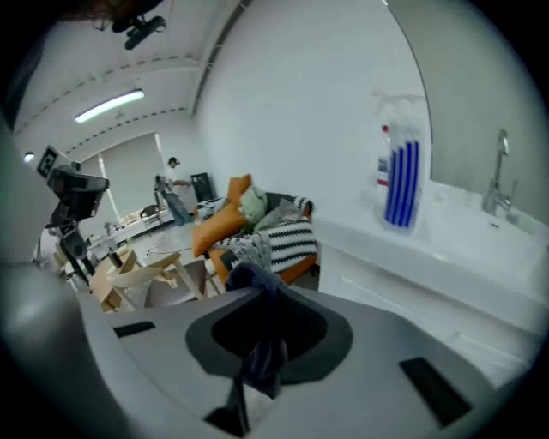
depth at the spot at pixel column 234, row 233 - 106 cm
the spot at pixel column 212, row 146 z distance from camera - 201 cm
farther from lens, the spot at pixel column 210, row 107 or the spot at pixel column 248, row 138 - the spot at pixel column 210, row 107
